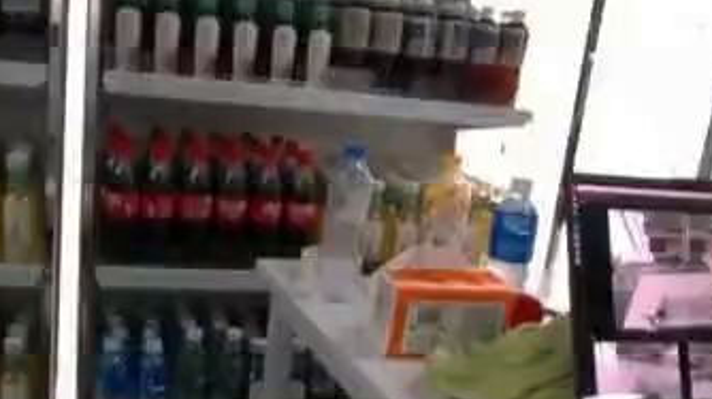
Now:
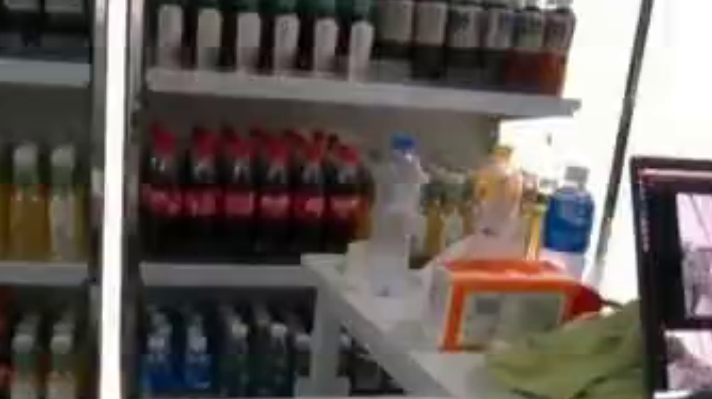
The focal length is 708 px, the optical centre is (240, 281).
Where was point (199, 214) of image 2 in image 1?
[155, 217]
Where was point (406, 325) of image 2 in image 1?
[353, 332]
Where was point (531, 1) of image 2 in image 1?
[486, 13]
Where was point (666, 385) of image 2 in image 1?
[595, 394]
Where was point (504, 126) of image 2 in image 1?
[459, 135]
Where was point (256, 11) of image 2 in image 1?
[215, 16]
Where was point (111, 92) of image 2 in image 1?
[69, 94]
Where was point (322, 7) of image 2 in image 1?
[281, 14]
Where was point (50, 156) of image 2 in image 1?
[5, 156]
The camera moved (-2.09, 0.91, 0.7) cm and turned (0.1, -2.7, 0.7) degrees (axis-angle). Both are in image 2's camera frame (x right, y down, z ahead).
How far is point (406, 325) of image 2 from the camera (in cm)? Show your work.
Match in image 1: (353, 332)
Lens distortion: small
Without the rotation = (353, 332) rotated by (-0.1, 2.7, -0.7) degrees = (388, 332)
Shift in x = 388 − 406 = -18 px
Pixels from centre = 388 − 240 = 148 px
Depth = (focal length × move right − pixels from centre × move ahead) ÷ shift = (708 × (-2.09) − 148 × 0.7) ÷ (-18) = (-1479.72 − 103.6) ÷ (-18) = -1583.32 ÷ (-18) = 88.0 cm
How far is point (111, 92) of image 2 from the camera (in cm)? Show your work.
Match in image 1: (69, 94)
Lens distortion: small
Without the rotation = (69, 94) rotated by (-0.1, 2.7, -0.7) degrees = (102, 99)
Shift in x = 102 − 111 = -9 px, too small to triangulate
Depth by eye ≈ 114.0 cm
